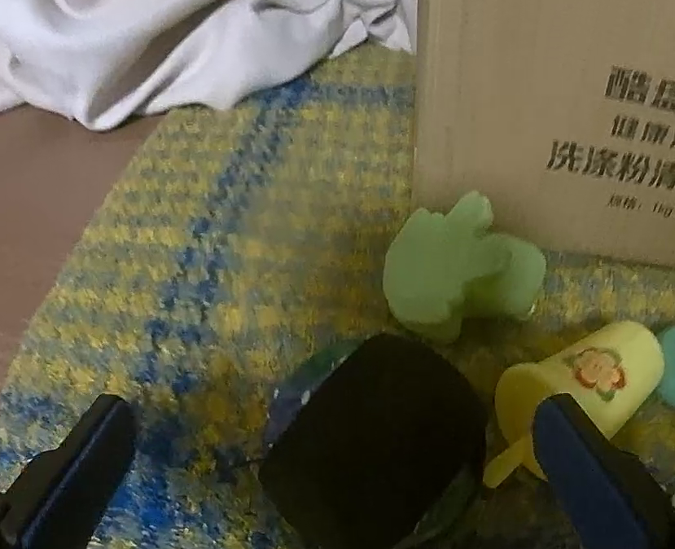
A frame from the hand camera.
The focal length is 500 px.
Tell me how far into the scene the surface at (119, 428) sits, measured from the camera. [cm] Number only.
10.0

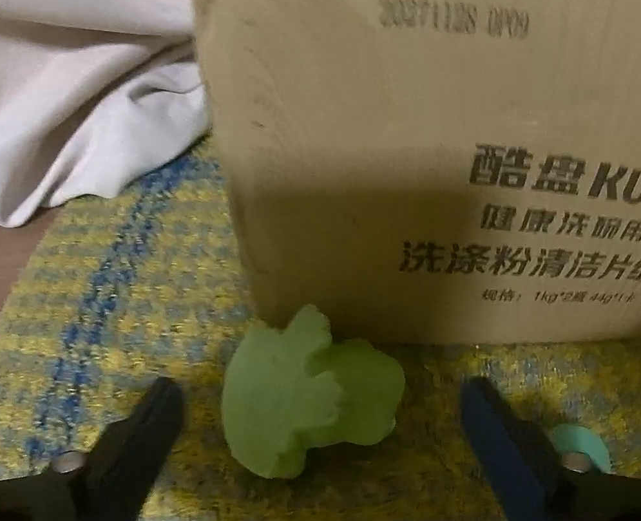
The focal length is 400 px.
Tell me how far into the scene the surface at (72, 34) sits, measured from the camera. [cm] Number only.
21.4

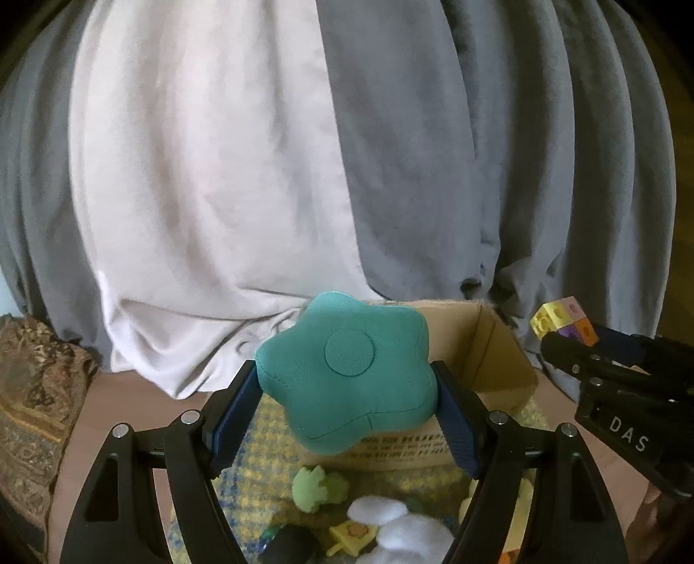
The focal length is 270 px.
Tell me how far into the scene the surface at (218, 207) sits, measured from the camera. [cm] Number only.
31.0

